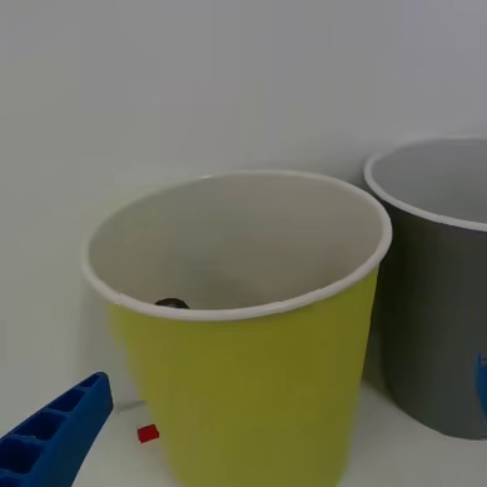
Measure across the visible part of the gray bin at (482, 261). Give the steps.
True size ≈ 28.3 cm
Edges: (482, 139), (482, 436)
Size in pixels = 436 - 139 = 297 px
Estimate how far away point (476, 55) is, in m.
0.464
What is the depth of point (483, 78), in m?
0.477
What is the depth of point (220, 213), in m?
0.427
